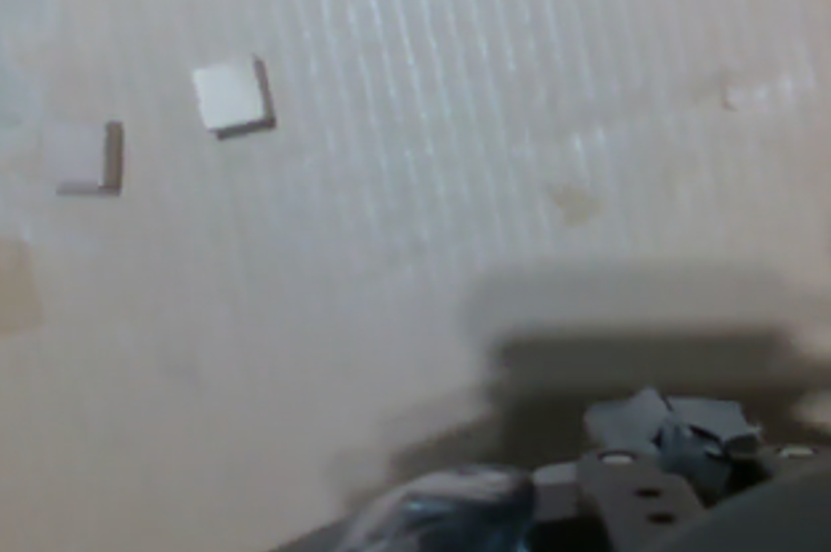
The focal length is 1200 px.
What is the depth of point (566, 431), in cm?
36.1
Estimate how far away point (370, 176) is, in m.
0.357
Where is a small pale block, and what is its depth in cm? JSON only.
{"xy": [234, 102], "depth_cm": 35.3}
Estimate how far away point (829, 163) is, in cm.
36.5
